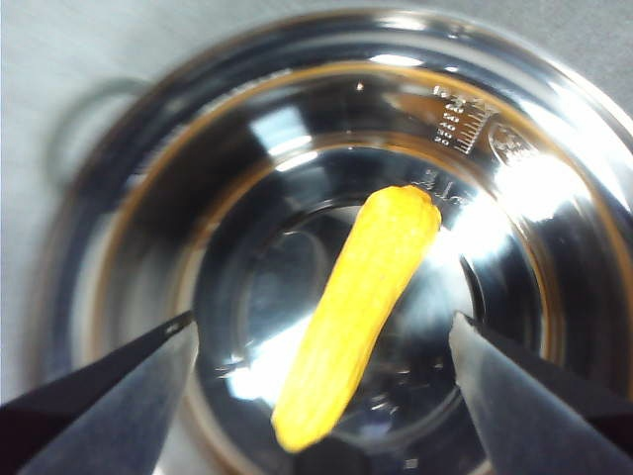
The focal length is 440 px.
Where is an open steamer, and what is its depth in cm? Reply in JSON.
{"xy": [120, 248], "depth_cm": 18.9}
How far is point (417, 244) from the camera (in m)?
0.209
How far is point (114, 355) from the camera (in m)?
0.099
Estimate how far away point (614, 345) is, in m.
0.184
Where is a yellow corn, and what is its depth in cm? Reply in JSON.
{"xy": [358, 312], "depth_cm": 20.0}
